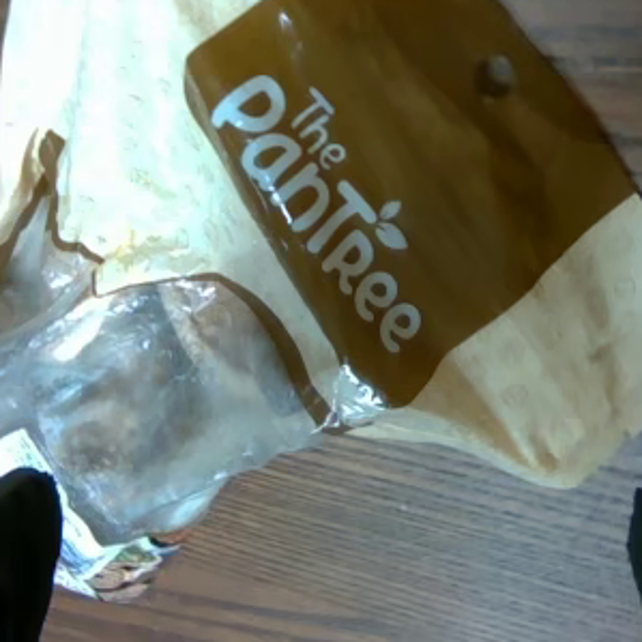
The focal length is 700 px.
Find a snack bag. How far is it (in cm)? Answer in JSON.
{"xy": [368, 220], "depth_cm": 13.0}
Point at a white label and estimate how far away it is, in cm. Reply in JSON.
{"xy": [9, 447], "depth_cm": 16.7}
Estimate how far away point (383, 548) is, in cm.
19.5
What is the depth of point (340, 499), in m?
0.194
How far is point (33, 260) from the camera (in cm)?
15.8
